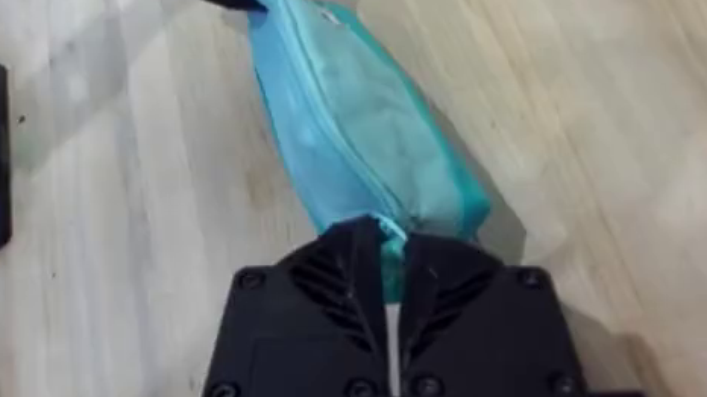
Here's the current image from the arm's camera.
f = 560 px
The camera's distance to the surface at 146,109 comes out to 465 mm.
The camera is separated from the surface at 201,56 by 451 mm.
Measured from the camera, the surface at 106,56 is 509 mm away.
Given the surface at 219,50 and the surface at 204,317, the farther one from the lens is the surface at 219,50.
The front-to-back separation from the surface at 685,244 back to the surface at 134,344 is 147 mm.
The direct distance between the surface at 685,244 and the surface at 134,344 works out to 355 mm.
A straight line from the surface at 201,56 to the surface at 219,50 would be 18 mm long.
